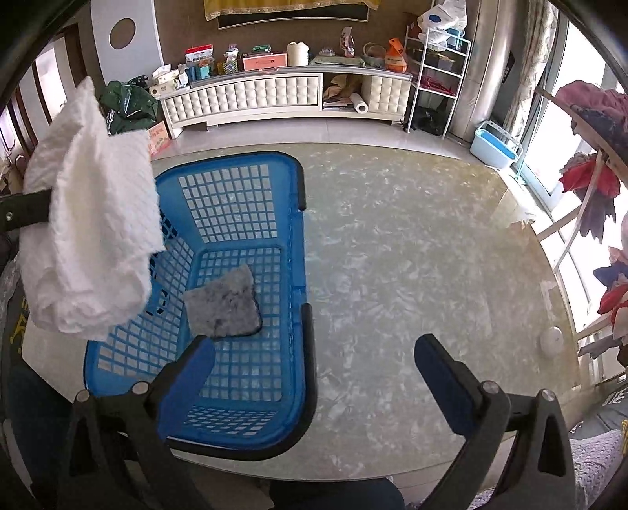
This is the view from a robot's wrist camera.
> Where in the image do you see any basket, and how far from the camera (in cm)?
(296, 274), 16 cm
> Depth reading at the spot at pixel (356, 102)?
134 cm
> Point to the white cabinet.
(274, 98)
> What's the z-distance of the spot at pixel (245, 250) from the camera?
32 cm
